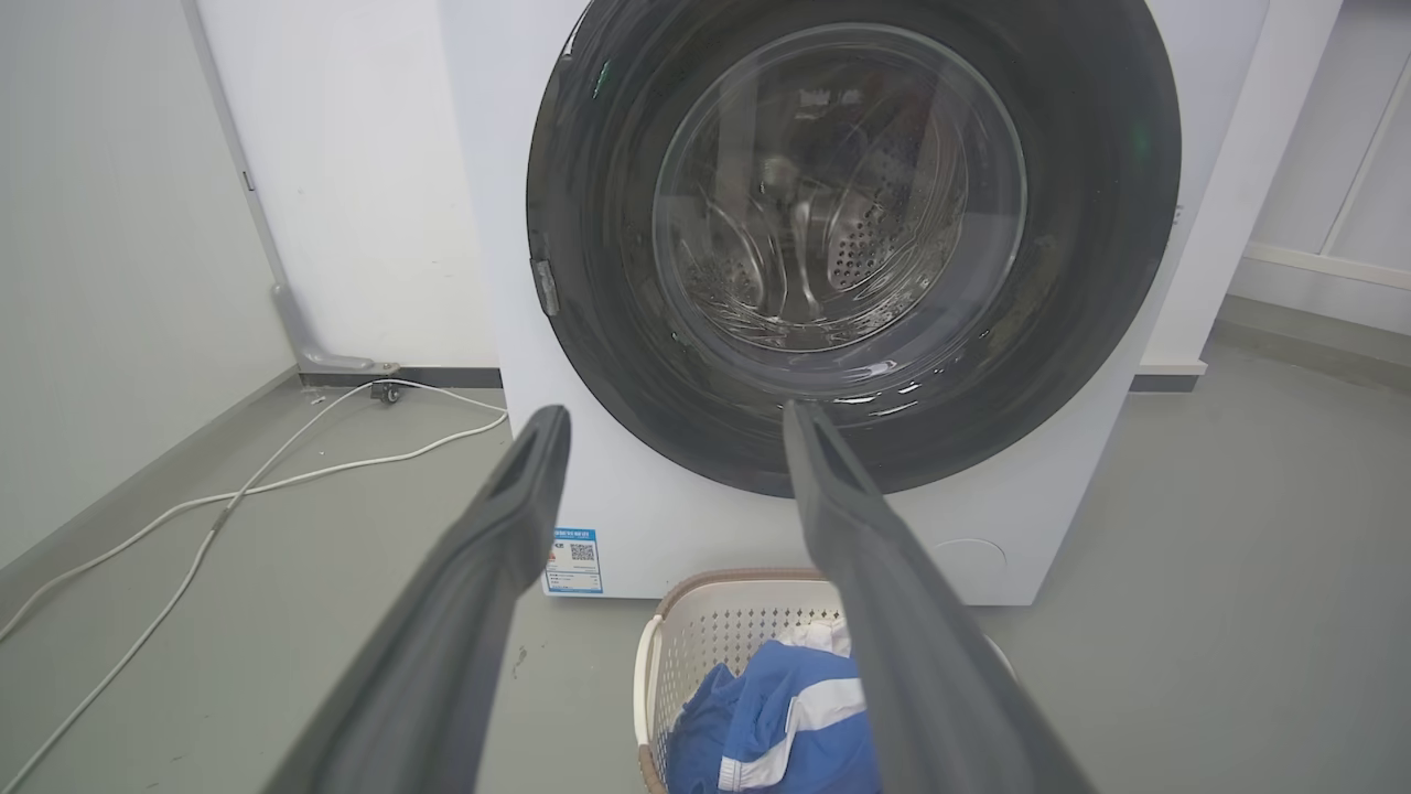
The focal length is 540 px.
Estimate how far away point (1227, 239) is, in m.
1.017
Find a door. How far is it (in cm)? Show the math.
Pixel: (1103, 220)
Edges: (530, 248), (1164, 248)
Apparent size = 1164 - 530 = 634 px
Real size: about 49.3 cm
Depth = focal length * real size / apparent size = 540 * 49.3 / 634 = 42.0 cm
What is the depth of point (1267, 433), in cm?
100.7
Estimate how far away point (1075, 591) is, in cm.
71.6
